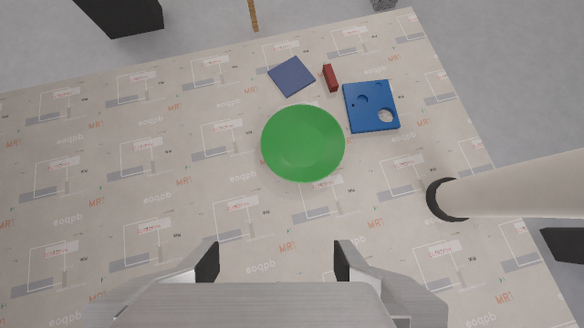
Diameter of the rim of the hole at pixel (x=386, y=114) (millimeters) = 39
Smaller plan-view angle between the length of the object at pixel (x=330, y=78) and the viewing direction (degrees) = 12
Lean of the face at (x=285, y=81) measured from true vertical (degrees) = 90
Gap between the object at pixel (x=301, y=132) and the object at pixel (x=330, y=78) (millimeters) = 60
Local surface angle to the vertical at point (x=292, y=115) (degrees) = 59
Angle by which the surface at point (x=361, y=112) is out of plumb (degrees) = 90
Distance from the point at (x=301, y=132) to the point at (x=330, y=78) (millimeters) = 146
